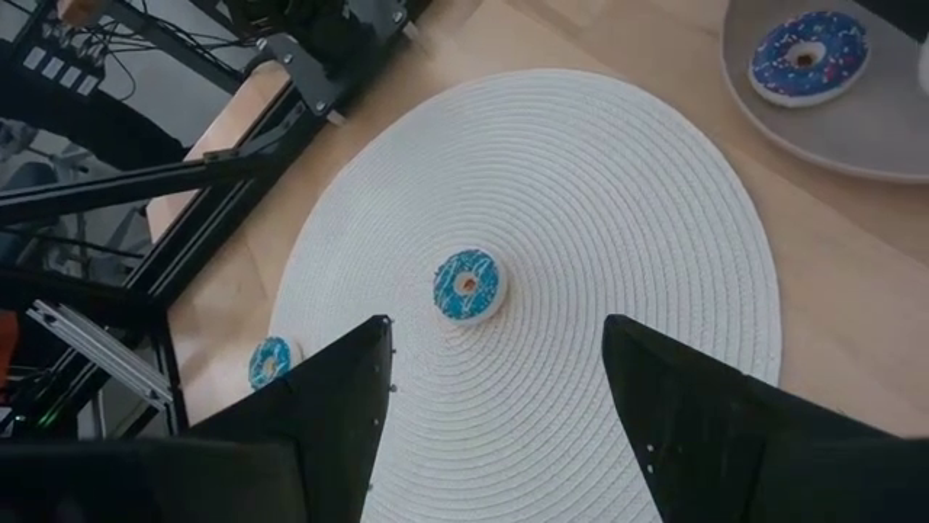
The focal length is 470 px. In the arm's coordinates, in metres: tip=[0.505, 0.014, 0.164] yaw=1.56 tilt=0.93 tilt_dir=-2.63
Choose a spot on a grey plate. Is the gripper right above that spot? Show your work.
Grey plate: pixel (860, 135)
Going straight down, the gripper lands at: (667, 408)
Offset right in the picture ≈ 0.109 m
Offset up in the picture ≈ 0.118 m
Picture right, in the arm's axes = (cos(yaw), sin(yaw)) = (cos(1.56), sin(1.56)) = (0.011, 1.000)
Picture up, in the arm's axes = (-sin(yaw), cos(yaw)) = (-1.000, 0.011)
Move = offset right × picture right + offset up × picture up = 0.109 × (0.011, 1.000) + 0.118 × (-1.000, 0.011) = (-0.117, 0.110) m
New position = tip + move = (0.505, 0.014) + (-0.117, 0.110) = (0.388, 0.124) m
Length of the move = √((-0.117)² + 0.110²) = 0.161 m
Lined up (within 0.02 m)? 0.161 ≥ 0.02, so no
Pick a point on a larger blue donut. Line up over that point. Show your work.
Larger blue donut: pixel (828, 28)
Going straight down, the gripper lands at: (667, 408)
Offset right in the picture ≈ 0.109 m
Offset up in the picture ≈ 0.174 m
Picture right, in the arm's axes = (cos(yaw), sin(yaw)) = (cos(1.56), sin(1.56)) = (0.011, 1.000)
Picture up, in the arm's axes = (-sin(yaw), cos(yaw)) = (-1.000, 0.011)
Move = offset right × picture right + offset up × picture up = 0.109 × (0.011, 1.000) + 0.174 × (-1.000, 0.011) = (-0.173, 0.111) m
New position = tip + move = (0.505, 0.014) + (-0.173, 0.111) = (0.332, 0.125) m
Length of the move = √((-0.173)² + 0.111²) = 0.206 m
Lined up before moving (within 0.02 m)? 0.206 ≥ 0.02, so no
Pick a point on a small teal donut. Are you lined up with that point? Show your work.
Small teal donut: pixel (469, 284)
Going straight down, the gripper lands at: (667, 408)
Offset right in the picture ≈ -0.100 m
Offset up in the picture ≈ 0.079 m
Picture right, in the arm's axes = (cos(yaw), sin(yaw)) = (cos(1.56), sin(1.56)) = (0.011, 1.000)
Picture up, in the arm's axes = (-sin(yaw), cos(yaw)) = (-1.000, 0.011)
Move = offset right × picture right + offset up × picture up = -0.100 × (0.011, 1.000) + 0.079 × (-1.000, 0.011) = (-0.080, -0.099) m
New position = tip + move = (0.505, 0.014) + (-0.080, -0.099) = (0.425, -0.085) m
Length of the move = √((-0.080)² + (-0.099)²) = 0.127 m
Lined up (within 0.02 m)? 0.127 ≥ 0.02, so no
